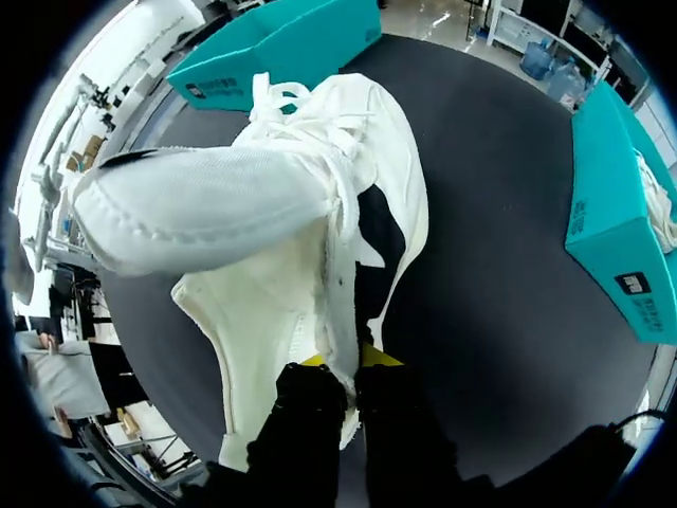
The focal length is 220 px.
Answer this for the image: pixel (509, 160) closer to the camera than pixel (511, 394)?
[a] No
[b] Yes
[a] No
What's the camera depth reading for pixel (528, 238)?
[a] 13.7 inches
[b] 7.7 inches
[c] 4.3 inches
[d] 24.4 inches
[b] 7.7 inches
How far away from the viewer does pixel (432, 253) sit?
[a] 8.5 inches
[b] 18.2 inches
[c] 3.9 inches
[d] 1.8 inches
[a] 8.5 inches
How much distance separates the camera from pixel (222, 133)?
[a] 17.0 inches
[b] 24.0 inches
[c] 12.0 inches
[c] 12.0 inches
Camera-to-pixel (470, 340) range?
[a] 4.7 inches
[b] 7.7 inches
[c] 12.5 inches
[b] 7.7 inches
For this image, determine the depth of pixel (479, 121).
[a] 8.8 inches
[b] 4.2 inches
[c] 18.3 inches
[a] 8.8 inches
